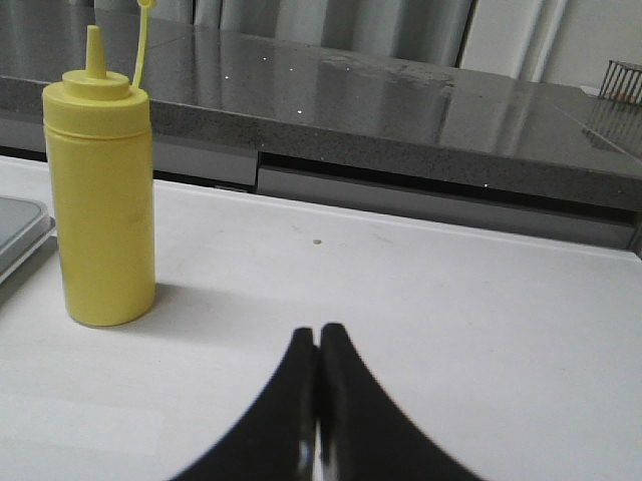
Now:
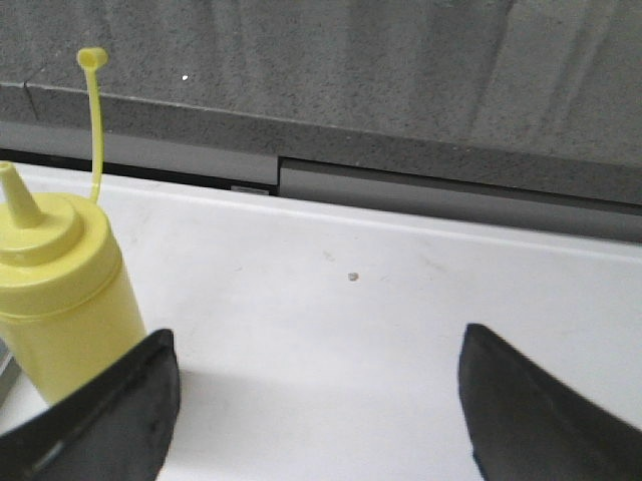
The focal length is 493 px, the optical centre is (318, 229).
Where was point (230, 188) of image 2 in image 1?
[214, 187]
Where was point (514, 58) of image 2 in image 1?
[445, 108]
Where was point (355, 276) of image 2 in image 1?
[319, 241]
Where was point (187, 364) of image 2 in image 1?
[176, 281]
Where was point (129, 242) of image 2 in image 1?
hidden
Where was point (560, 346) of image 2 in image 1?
[486, 290]
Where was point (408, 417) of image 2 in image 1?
[361, 322]
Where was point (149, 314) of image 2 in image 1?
hidden
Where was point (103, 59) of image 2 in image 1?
[149, 6]
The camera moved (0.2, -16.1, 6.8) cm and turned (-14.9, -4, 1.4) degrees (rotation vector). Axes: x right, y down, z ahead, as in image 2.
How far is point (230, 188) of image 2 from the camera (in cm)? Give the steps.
Match in image 1: (214, 187)
Lens distortion: small
Corrected for the turn = (214, 187) rotated by (14.9, 4, -1.4) degrees = (242, 56)
Parallax in y = 56 - 188 = -132 px
Pixels from centre = 56 - 229 = -173 px
Depth = (focal length * move down - pixels from centre * move ahead) / parallax = (493 * (-16.1) - (-173) * 6.8) / (-132) = (-7937.3 - (-1176.4)) / (-132) = -6760.9 / (-132) = 51.2 cm
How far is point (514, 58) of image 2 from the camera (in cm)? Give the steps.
Match in image 1: (445, 108)
Lens distortion: small
Corrected for the turn = (445, 108) rotated by (14.9, 4, -1.4) degrees = (494, -50)
Parallax in y = -50 - 58 = -108 px
Pixels from centre = -50 - 229 = -279 px
Depth = (focal length * move down - pixels from centre * move ahead) / parallax = (493 * (-16.1) - (-279) * 6.8) / (-108) = (-7937.3 - (-1897.2)) / (-108) = -6040.1 / (-108) = 55.9 cm
